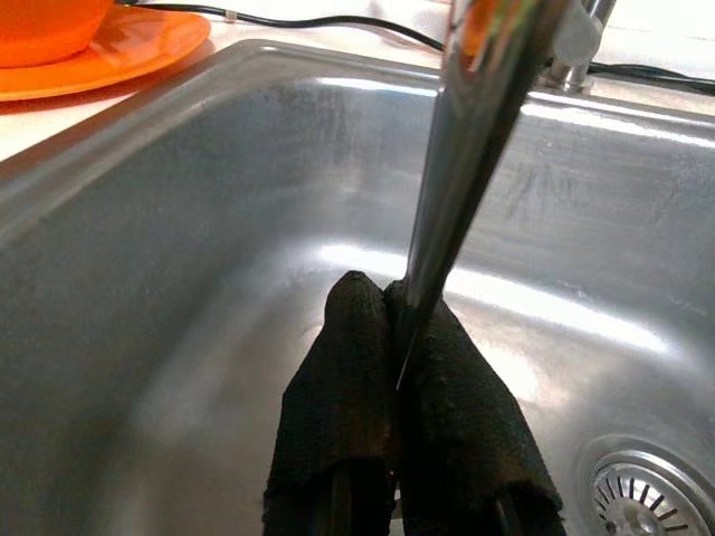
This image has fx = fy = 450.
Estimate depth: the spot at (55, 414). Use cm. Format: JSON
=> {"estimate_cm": 20.9}
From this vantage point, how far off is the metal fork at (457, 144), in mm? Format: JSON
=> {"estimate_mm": 69}
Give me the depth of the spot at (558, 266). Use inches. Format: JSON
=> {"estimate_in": 15.4}
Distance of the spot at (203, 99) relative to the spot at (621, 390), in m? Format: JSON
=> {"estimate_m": 0.395}
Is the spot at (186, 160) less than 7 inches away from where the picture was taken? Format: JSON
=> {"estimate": false}
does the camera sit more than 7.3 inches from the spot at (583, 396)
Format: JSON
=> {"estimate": true}
